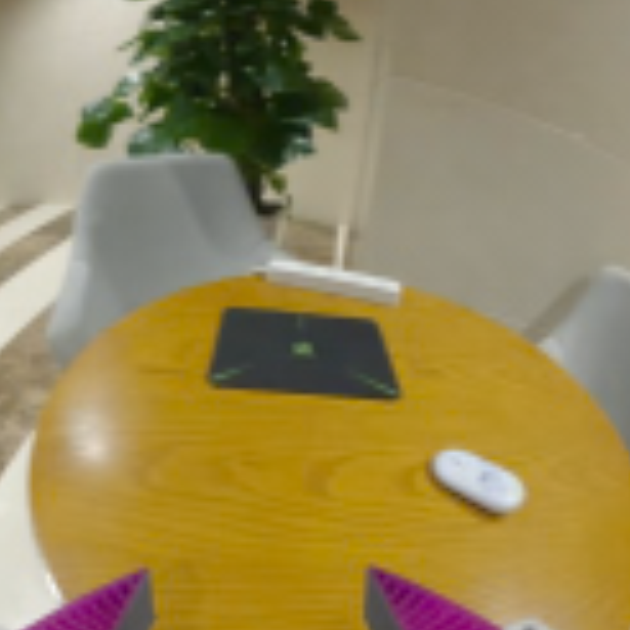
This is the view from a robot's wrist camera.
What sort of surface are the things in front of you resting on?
They are resting on a wooden tabletop with a visible grain.
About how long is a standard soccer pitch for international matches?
It is usually about 100 to 110 metres long.
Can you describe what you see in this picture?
I see a round wooden table holding a dark mat with green markings, a white rounded object and a long white object, with grey chairs and a leafy green plant behind it and my magenta and grey gripper fingers at the bottom.
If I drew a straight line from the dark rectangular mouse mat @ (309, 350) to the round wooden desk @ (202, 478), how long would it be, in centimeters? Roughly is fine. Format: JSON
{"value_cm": 27}
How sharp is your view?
Rather blurry and low in detail.
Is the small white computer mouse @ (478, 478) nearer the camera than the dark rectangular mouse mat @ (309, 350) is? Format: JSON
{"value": true}
